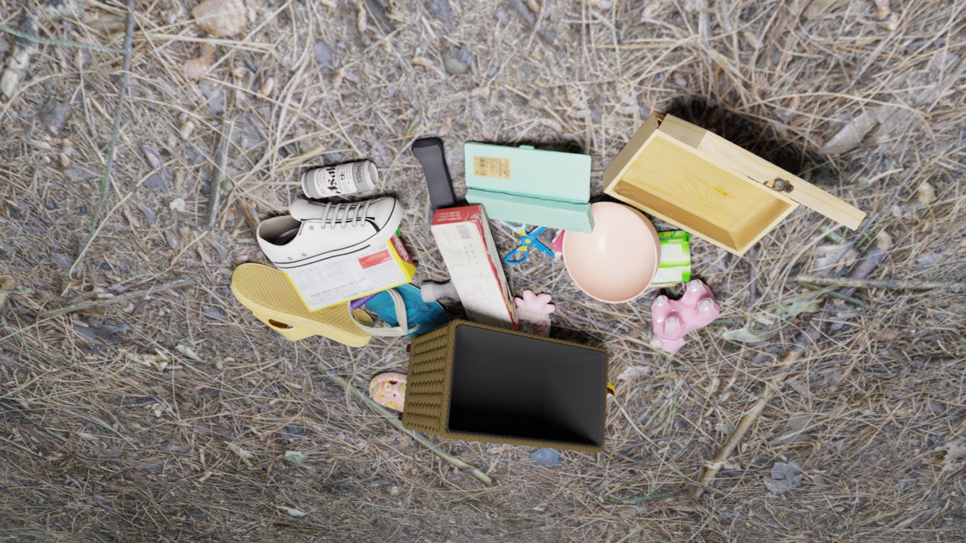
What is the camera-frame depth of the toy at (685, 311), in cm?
116.2
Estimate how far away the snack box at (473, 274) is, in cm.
109.8
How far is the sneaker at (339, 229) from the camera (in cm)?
105.6
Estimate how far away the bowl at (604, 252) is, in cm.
103.0
